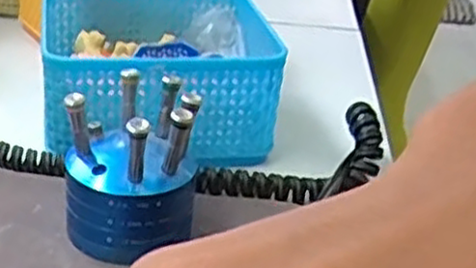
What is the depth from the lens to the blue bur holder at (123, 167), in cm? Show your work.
Edges: (131, 68), (131, 264)
Physical span across the view: about 8.8 cm
Span in the image = 264 - 68 = 196 px
Focal length: about 730 px
Depth = focal length * physical span / span in the image = 730 * 8.8 / 196 = 32.8 cm
